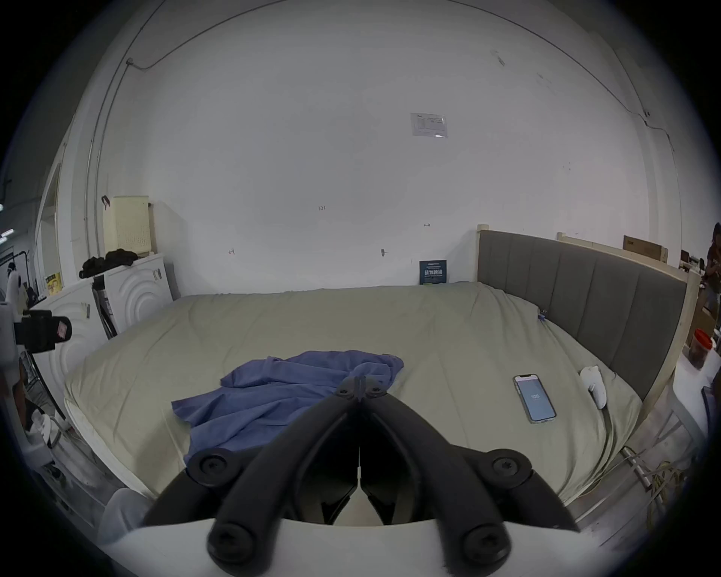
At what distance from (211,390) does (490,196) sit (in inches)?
64.48

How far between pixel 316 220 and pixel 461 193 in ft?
2.919

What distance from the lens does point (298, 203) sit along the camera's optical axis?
115.8cm

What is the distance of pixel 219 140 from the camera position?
1.003 m

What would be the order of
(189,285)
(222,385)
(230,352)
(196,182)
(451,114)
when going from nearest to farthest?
(222,385)
(230,352)
(451,114)
(196,182)
(189,285)

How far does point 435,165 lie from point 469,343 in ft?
3.402

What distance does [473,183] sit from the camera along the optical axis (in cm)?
109.9

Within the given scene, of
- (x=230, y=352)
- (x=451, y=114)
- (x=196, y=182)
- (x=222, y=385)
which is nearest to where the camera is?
(x=222, y=385)

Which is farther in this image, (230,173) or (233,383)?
(230,173)

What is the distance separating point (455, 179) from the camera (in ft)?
3.607

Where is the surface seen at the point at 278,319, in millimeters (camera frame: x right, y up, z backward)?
(-336, -125, -824)

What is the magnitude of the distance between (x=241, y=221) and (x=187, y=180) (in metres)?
0.623

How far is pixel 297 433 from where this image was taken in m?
0.061

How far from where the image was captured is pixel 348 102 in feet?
3.152

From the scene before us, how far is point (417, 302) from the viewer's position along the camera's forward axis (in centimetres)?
91.6

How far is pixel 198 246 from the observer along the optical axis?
4.012ft

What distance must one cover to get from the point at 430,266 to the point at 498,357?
0.843 m

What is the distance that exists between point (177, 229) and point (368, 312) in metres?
1.562

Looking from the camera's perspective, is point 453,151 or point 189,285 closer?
point 453,151

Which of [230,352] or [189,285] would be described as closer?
[230,352]

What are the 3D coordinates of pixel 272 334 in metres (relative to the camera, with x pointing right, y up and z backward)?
(-0.309, -0.161, -0.698)

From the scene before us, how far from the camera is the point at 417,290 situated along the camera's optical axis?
1.076m

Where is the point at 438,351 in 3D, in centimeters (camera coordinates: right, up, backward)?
(21.6, -17.5, -55.6)
